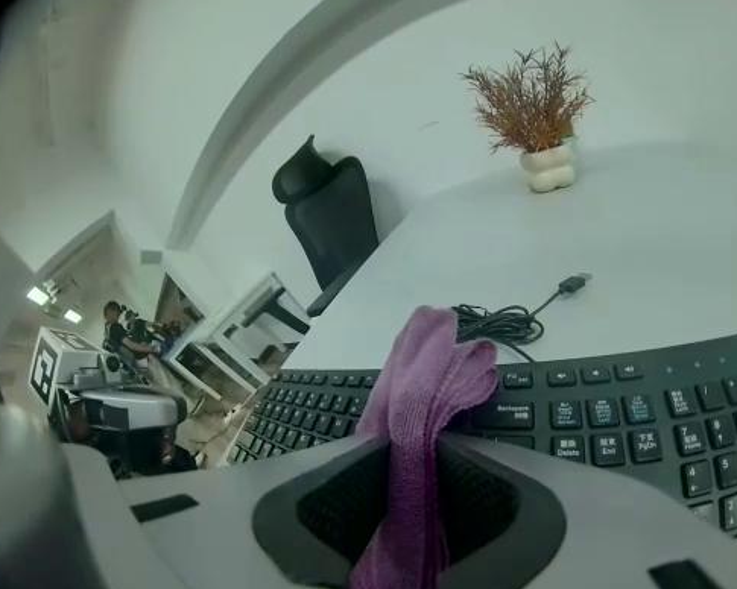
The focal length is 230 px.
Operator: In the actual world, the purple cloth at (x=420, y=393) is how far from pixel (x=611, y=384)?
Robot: 10.4 centimeters
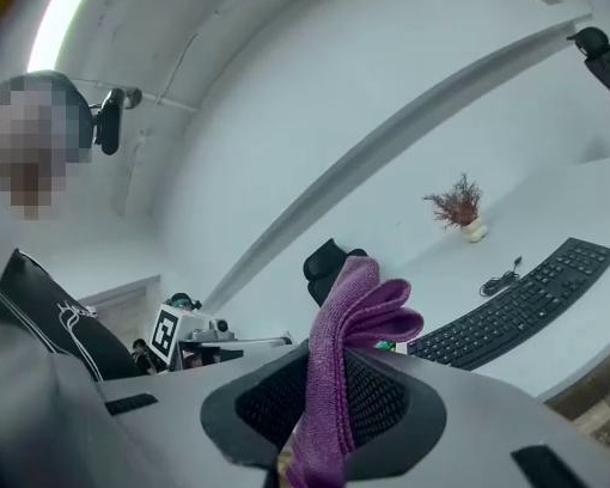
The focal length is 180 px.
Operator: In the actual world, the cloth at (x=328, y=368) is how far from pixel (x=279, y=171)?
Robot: 126.5 centimeters
